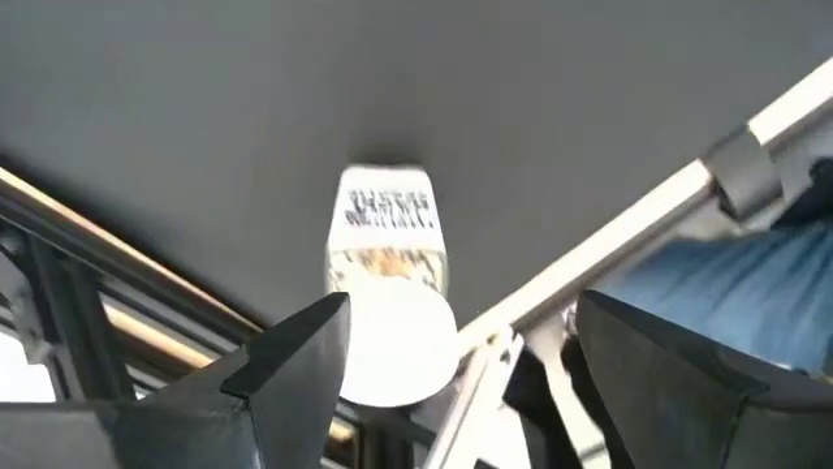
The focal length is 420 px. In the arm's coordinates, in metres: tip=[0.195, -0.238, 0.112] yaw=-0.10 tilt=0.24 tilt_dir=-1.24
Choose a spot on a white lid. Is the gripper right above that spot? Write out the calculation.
White lid: pixel (392, 341)
Going straight down, the gripper lands at: (416, 151)
Error right in the picture: about -0.017 m
Error up in the picture: about -0.021 m
Picture right, in the arm's axes = (cos(yaw), sin(yaw)) = (cos(-0.10), sin(-0.10)) = (0.995, -0.100)
Picture up, in the arm's axes = (-sin(yaw), cos(yaw)) = (0.100, 0.995)
Move = error right * picture right + error up * picture up = -0.017 * (0.995, -0.100) + (-0.021) * (0.100, 0.995) = (-0.019, -0.019) m
New position = tip + move = (0.195, -0.238) + (-0.019, -0.019) = (0.176, -0.257) m
Distance to move = sqrt((-0.019)^2 + (-0.019)^2) = 0.027 m
Lined up (within 0.02 m)? 0.027 >= 0.02, so no
